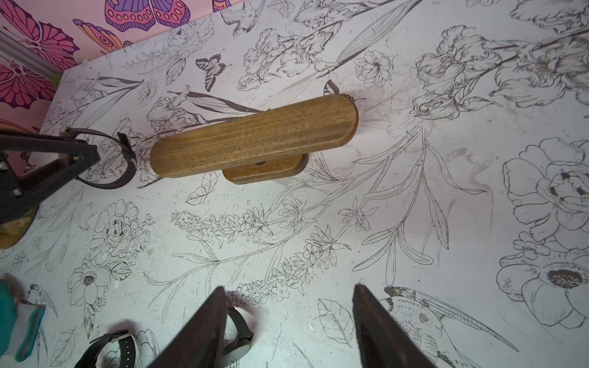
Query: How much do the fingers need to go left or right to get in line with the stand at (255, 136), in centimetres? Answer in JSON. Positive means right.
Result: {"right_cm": -3.9}
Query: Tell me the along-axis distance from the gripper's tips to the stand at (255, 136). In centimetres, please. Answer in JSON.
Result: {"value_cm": 16.1}
